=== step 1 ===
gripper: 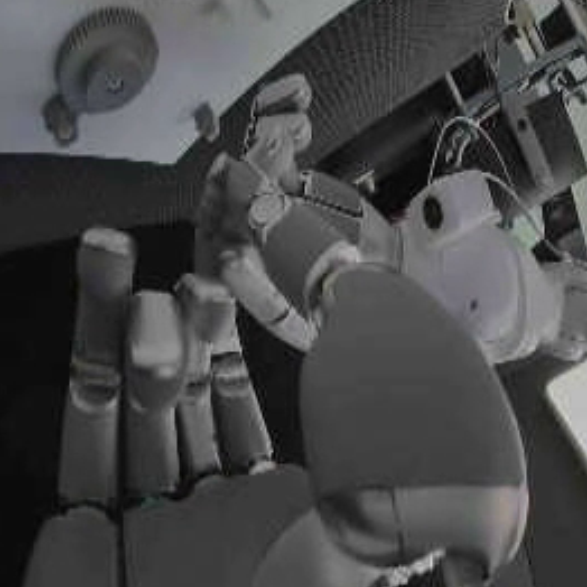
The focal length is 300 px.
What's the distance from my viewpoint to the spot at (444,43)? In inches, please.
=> 15.5 inches
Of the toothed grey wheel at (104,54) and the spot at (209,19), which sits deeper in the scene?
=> the spot at (209,19)
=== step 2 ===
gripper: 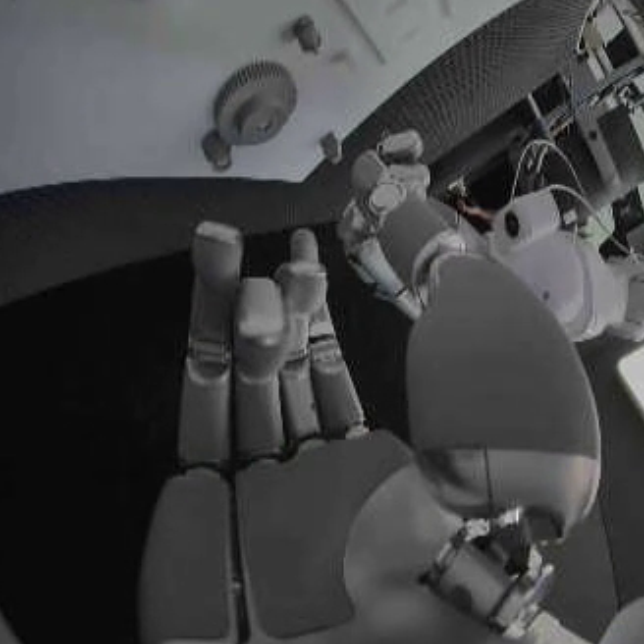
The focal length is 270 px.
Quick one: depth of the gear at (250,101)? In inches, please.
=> 5.7 inches
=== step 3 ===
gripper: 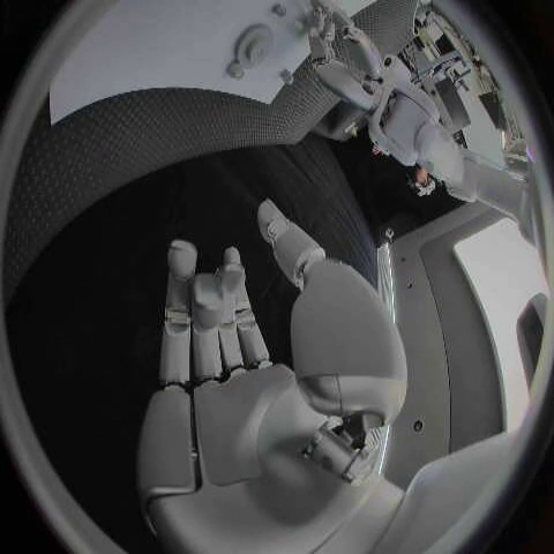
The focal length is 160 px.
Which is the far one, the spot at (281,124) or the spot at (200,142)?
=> the spot at (281,124)
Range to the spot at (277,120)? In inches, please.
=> 14.9 inches
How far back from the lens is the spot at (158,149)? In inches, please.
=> 7.0 inches
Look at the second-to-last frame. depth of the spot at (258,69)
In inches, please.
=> 5.2 inches
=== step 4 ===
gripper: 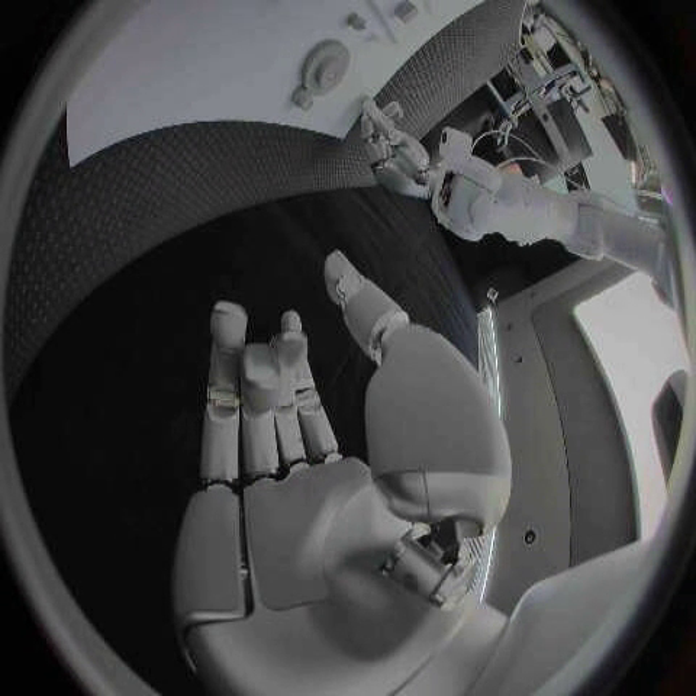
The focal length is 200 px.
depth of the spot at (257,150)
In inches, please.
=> 7.5 inches
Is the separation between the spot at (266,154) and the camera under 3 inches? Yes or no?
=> no
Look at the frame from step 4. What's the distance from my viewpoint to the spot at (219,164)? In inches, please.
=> 6.5 inches
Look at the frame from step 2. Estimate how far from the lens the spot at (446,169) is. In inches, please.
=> 48.7 inches
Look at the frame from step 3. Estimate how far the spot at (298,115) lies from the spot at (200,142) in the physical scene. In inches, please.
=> 14.7 inches
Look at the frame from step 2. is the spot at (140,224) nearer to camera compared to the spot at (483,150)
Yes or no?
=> yes
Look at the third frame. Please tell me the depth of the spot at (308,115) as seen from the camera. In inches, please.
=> 18.5 inches
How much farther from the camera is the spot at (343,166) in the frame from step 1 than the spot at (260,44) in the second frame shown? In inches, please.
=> 51.7 inches
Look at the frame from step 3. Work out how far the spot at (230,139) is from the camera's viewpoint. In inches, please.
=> 12.4 inches
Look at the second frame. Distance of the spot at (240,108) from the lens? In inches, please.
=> 5.8 inches
